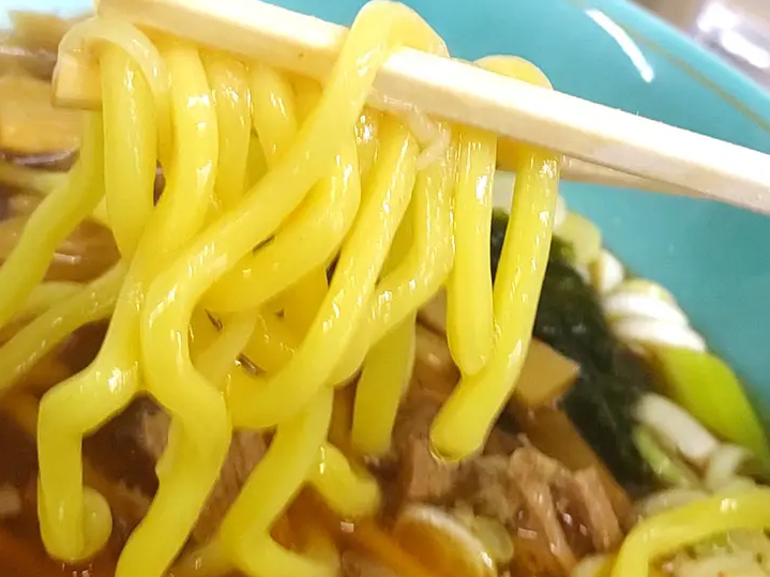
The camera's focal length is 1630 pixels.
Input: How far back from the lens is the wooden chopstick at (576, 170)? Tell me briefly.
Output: The depth is 18.5 centimeters.
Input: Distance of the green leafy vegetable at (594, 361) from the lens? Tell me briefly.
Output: Roughly 24.2 centimeters from the viewpoint.
